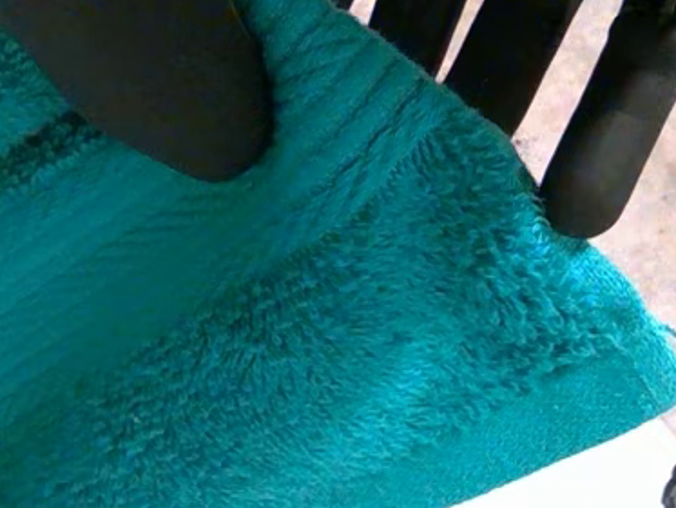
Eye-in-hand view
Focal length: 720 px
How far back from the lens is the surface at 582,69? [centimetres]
60.4 cm
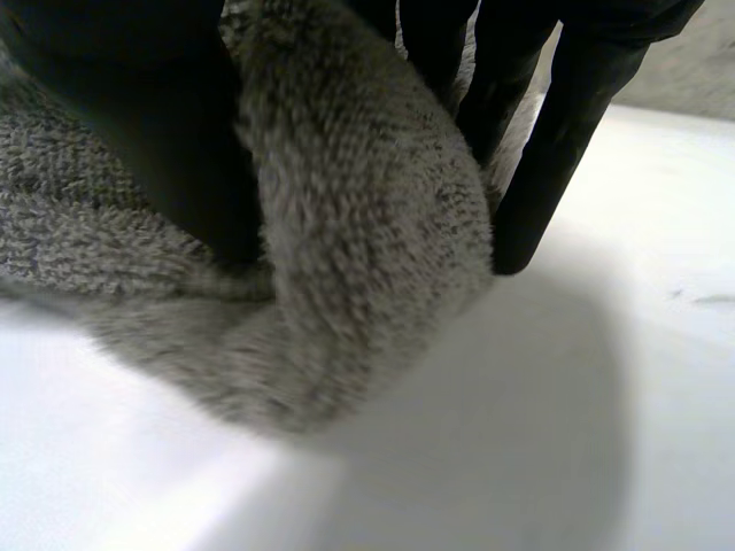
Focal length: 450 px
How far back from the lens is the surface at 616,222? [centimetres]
38.2 cm
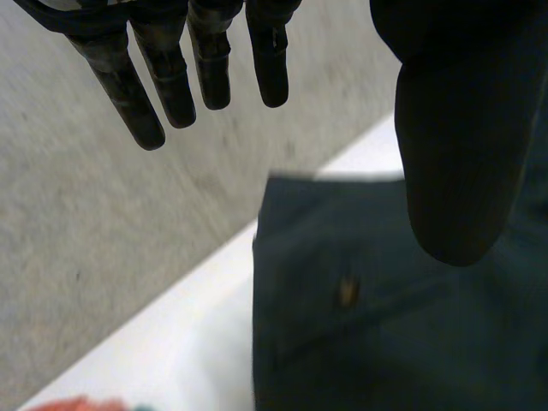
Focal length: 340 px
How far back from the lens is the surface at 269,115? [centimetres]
64.3 cm
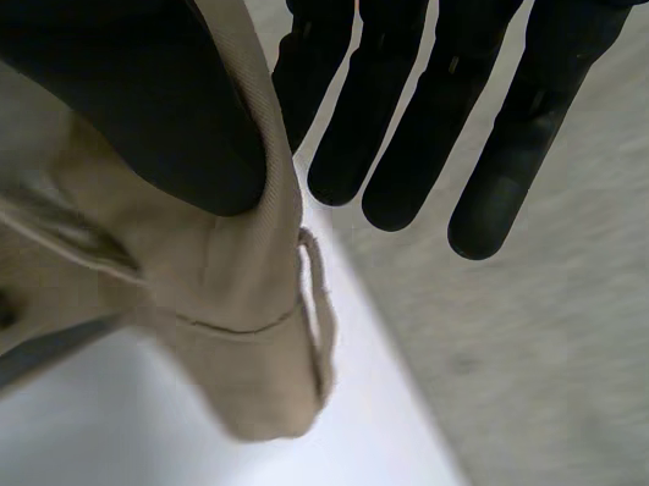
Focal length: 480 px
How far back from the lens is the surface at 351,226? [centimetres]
67.0 cm
